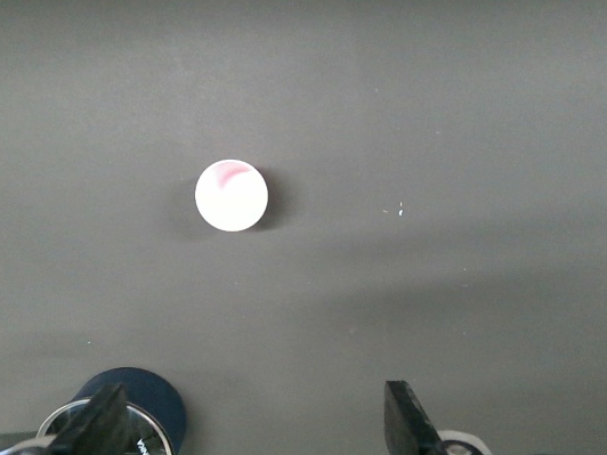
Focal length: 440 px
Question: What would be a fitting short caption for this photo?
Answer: Looking down past a robot gripper

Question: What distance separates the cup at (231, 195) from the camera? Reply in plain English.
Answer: The estimated depth of the cup at (231, 195) from the camera is 532mm.

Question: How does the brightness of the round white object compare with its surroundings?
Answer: It looks very bright, almost washed out, against the dull grey around it.

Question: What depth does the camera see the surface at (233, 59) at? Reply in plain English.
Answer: The image puts the surface at (233, 59) at a depth of 515mm.

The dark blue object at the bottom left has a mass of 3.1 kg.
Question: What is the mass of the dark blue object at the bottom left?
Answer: 3.1 kg

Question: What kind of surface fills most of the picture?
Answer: A plain grey surface

